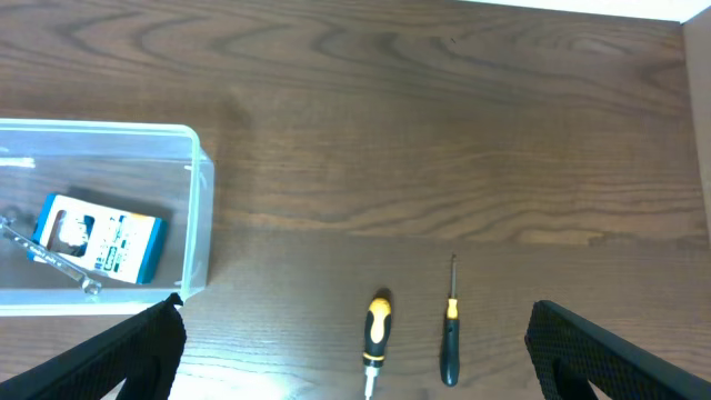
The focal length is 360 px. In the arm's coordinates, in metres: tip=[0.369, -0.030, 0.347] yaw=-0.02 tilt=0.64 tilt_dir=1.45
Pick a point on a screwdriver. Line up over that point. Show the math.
Screwdriver: at (450, 342)
Going straight down, the gripper lands at: (331, 286)
Gap right in the picture ≈ 0.143 m
Gap up in the picture ≈ -0.064 m
Picture right, in the arm's axes = (cos(yaw), sin(yaw)) = (cos(-0.02), sin(-0.02)) = (1.000, -0.020)
Picture up, in the arm's axes = (-sin(yaw), cos(yaw)) = (0.020, 1.000)
Move = gap right · picture right + gap up · picture up = 0.143 · (1.000, -0.020) + (-0.064) · (0.020, 1.000) = (0.142, -0.067) m
Goal = tip + move = (0.369, -0.030) + (0.142, -0.067) = (0.511, -0.097) m
Length of the move = √(0.142² + (-0.067)²) = 0.157 m
Already lined up (within 0.02 m)? 0.157 ≥ 0.02, so no
